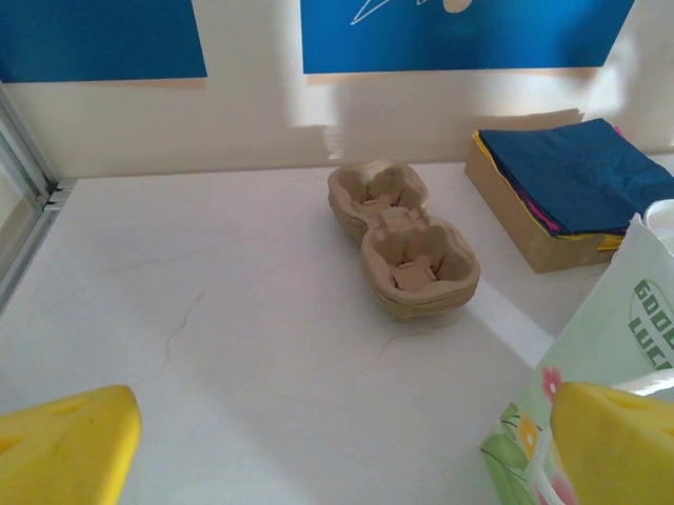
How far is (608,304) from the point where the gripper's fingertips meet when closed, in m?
0.138

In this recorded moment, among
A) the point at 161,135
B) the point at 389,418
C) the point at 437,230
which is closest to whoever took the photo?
the point at 389,418

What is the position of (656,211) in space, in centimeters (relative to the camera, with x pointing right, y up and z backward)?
(24.5, 3.1, -31.4)

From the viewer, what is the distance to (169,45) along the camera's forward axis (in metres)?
0.498

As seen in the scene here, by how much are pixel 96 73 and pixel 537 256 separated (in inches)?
22.73

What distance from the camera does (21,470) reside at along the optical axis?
62 mm

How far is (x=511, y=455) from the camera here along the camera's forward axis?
0.290m

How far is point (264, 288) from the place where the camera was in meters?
0.457

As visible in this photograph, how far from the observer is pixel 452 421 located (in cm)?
35.9

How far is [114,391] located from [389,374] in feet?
1.078

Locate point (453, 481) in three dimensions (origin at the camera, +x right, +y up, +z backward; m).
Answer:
(0.092, -0.182, -0.326)

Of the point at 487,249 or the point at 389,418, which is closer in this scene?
the point at 389,418

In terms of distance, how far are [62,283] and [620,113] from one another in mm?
801

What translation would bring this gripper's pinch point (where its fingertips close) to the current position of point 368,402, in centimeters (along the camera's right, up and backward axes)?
(2.6, -10.0, -27.6)

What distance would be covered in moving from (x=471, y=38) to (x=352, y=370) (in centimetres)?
43.9

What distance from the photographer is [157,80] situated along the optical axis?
0.527 meters

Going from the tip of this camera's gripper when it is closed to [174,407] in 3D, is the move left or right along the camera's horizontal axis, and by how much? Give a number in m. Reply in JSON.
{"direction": "left", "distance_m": 0.146}

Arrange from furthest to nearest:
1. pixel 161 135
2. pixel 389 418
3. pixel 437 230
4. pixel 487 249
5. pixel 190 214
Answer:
pixel 161 135, pixel 190 214, pixel 487 249, pixel 437 230, pixel 389 418

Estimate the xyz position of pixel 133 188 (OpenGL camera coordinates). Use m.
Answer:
(-0.287, 0.089, -0.578)

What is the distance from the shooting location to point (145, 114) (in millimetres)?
558

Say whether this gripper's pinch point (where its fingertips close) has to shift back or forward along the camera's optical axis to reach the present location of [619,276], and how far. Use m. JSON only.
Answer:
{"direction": "forward", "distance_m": 0.072}

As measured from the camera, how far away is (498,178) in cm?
51.8

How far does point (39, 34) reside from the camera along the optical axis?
47.6 cm

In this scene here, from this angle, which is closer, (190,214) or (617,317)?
(617,317)

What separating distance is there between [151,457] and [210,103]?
0.430m

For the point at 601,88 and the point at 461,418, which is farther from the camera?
the point at 601,88

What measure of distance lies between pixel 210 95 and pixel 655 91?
0.644 metres
